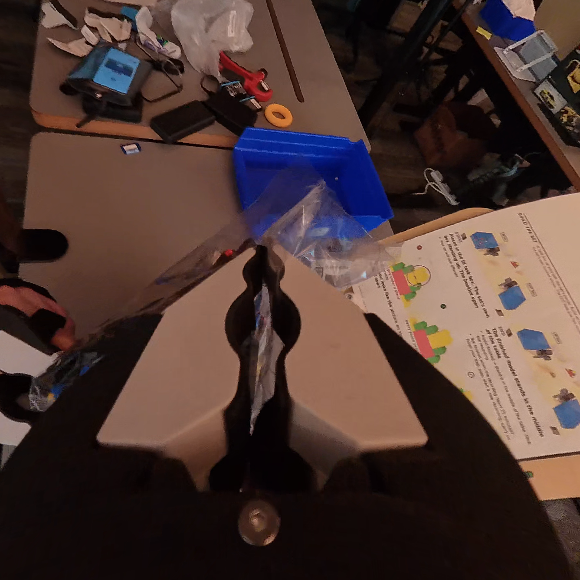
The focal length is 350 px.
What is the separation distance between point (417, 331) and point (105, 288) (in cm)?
47.6

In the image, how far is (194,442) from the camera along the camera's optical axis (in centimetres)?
6.6

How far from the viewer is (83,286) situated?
53.6cm

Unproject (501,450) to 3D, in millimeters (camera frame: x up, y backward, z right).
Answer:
(-29, -67, 37)

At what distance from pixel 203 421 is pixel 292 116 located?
3.015 feet

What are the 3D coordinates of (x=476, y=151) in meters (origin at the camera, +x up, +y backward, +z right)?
(0.886, -2.303, 1.161)

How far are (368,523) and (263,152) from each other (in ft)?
2.534

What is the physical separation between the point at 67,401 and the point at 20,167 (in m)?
1.702

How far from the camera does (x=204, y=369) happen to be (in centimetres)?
7.7

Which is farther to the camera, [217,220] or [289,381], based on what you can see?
[217,220]

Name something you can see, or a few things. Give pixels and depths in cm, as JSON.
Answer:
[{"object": "board", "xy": [522, 314], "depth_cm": 43.7}]

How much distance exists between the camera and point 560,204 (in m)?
0.473

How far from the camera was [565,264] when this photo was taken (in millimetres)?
446

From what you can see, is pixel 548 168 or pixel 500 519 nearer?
pixel 500 519

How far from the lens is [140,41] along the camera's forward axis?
741 millimetres

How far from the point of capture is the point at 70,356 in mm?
243

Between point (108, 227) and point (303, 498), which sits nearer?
point (303, 498)

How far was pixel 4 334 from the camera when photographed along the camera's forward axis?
235 mm
